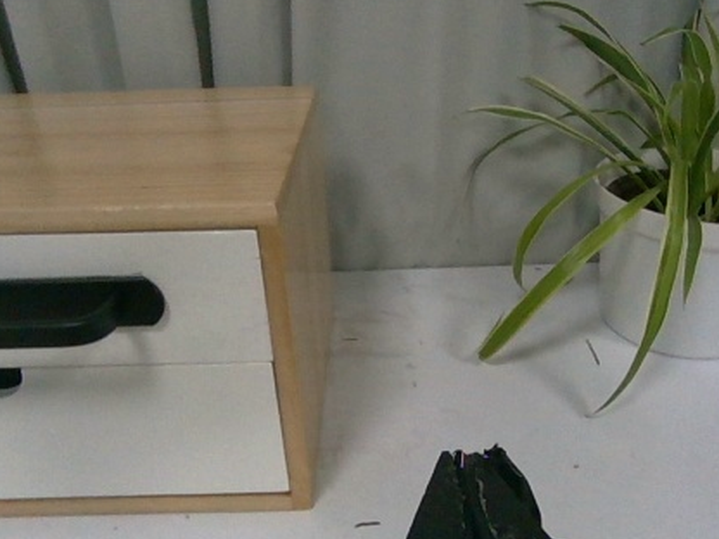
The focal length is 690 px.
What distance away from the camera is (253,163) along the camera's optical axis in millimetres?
391

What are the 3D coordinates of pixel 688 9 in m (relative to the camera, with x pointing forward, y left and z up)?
(0.592, -0.282, 0.223)

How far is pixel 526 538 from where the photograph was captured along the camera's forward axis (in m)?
0.077

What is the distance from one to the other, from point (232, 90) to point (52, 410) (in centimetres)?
29.4

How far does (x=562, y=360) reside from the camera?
1.866 feet

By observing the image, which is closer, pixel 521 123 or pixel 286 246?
pixel 286 246

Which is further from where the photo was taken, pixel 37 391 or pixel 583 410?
pixel 583 410

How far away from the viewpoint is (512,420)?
0.504 m

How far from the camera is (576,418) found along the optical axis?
0.503 m

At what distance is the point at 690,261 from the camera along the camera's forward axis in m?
0.452

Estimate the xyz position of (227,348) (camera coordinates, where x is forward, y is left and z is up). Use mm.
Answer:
(372, 71, -43)

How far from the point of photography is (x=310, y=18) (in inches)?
22.89

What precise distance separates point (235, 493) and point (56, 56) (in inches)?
15.90

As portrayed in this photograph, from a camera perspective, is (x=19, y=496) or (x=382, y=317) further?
(x=382, y=317)

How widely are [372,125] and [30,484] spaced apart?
403 mm

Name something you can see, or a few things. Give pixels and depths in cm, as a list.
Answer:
- white pot (707, 279): 51.3 cm

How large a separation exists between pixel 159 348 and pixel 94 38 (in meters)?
0.344

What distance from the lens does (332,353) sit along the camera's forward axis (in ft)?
1.952
